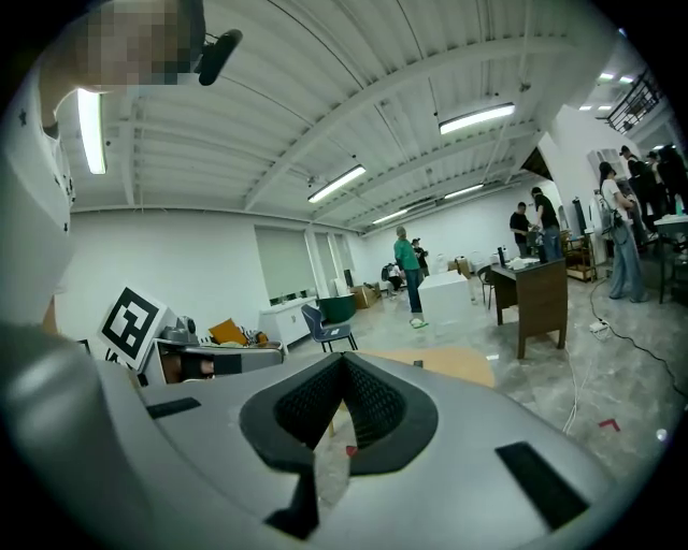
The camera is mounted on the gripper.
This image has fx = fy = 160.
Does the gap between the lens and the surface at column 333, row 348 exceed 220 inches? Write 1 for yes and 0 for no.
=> 0
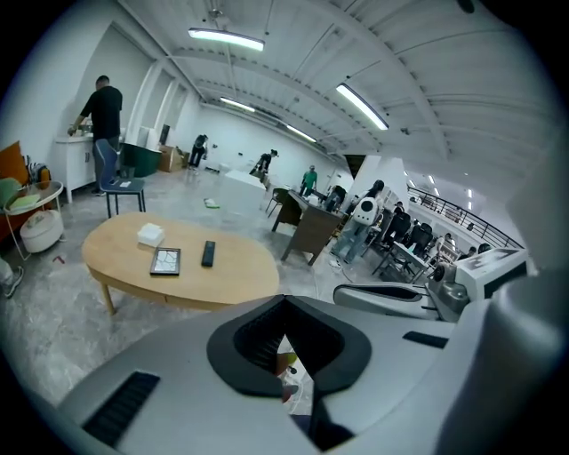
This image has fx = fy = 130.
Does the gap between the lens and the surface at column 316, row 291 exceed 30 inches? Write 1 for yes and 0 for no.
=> 1
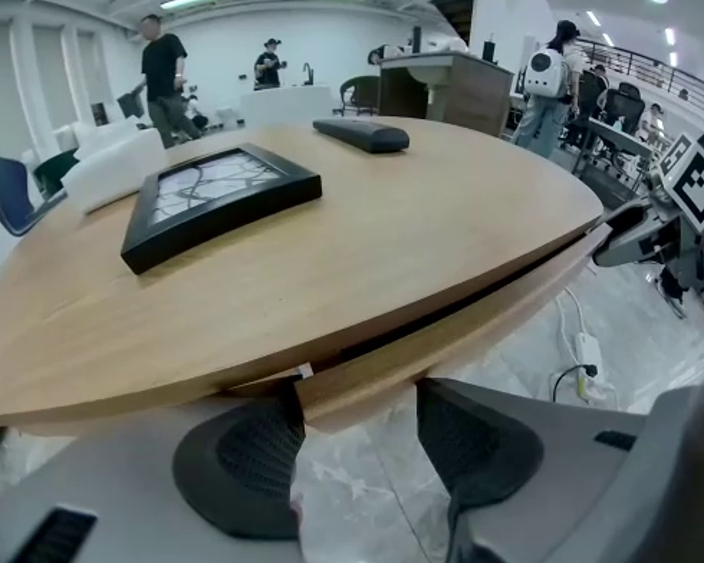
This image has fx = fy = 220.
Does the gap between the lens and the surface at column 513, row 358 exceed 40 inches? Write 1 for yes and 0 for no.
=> 0
